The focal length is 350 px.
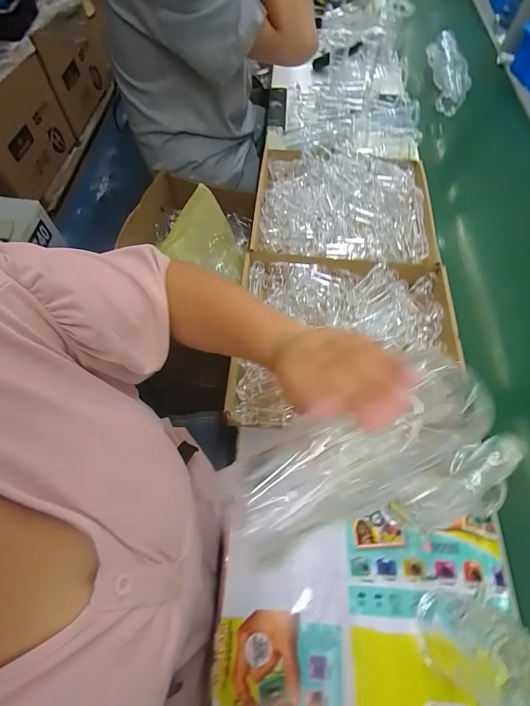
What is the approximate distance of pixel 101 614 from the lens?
0.238 metres

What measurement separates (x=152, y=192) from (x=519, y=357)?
1441 millimetres

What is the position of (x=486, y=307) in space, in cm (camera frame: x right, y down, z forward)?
(92.1, -18.9, 144.5)

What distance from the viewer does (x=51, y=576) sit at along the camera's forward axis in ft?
0.740

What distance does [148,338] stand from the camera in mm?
355

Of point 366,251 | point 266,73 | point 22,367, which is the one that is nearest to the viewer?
point 22,367

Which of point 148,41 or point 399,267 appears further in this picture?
point 148,41

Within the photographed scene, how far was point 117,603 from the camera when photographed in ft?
0.817

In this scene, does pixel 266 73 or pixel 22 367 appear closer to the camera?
pixel 22 367

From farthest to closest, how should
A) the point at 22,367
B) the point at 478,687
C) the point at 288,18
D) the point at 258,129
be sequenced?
the point at 258,129 → the point at 288,18 → the point at 478,687 → the point at 22,367

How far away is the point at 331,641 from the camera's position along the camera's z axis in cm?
38.2

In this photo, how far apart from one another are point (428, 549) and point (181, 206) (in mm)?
869

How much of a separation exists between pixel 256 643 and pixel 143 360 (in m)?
0.328

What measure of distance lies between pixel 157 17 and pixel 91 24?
6.509ft

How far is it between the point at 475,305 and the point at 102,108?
7.029 ft

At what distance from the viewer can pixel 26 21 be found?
146.6 cm

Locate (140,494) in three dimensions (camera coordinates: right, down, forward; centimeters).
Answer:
(-10.4, 11.8, 29.0)

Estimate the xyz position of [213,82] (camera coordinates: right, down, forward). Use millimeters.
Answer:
(-105, -555, 712)

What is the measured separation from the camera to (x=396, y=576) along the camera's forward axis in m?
0.407

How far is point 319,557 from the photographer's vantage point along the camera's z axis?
41.7cm

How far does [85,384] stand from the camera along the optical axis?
0.891 ft

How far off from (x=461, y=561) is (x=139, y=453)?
0.395m
